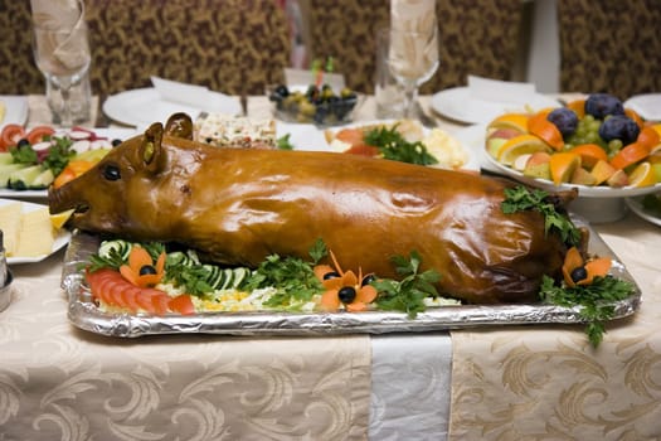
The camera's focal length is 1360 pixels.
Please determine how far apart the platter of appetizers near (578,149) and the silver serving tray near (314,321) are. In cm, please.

53.0

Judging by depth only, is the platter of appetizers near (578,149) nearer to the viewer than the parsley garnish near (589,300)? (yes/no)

no

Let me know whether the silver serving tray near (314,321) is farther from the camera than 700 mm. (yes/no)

yes

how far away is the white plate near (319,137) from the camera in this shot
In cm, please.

212.4

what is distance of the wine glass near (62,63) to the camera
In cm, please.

213.0

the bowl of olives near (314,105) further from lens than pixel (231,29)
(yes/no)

no

